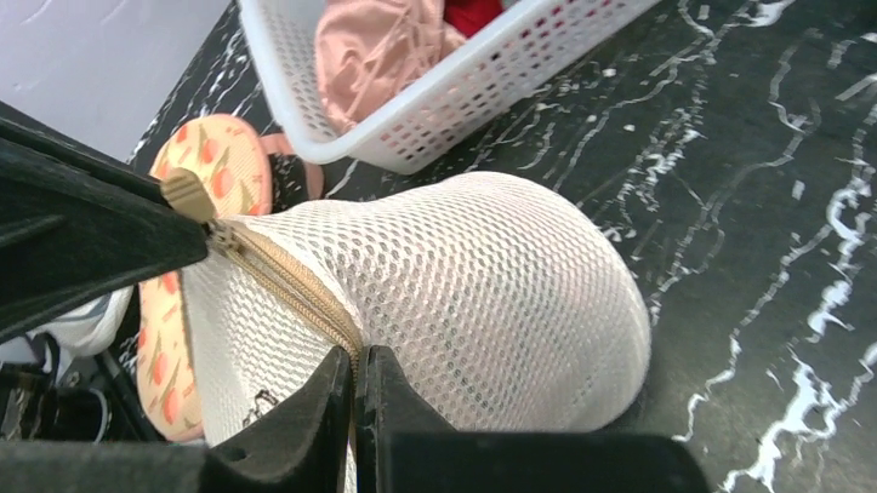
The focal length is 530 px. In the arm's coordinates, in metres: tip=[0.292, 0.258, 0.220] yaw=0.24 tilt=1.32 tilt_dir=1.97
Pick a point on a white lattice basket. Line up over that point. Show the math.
White lattice basket: pixel (545, 33)
Spot straight below the gripper: (545, 437)
Gap right in the picture ≈ 0.049 m
Gap up in the picture ≈ 0.232 m
Picture right, in the arm's axes = (cos(yaw), sin(yaw)) = (cos(0.24), sin(0.24)) = (0.971, 0.238)
Picture up, in the arm's axes = (-sin(yaw), cos(yaw)) = (-0.238, 0.971)
Move = gap right × picture right + gap up × picture up = 0.049 × (0.971, 0.238) + 0.232 × (-0.238, 0.971) = (-0.008, 0.237) m
Goal = tip + move = (0.292, 0.258) + (-0.008, 0.237) = (0.284, 0.495) m
Distance to move = √((-0.008)² + 0.237²) = 0.237 m
Already lined up (within 0.02 m)? 0.237 ≥ 0.02, so no
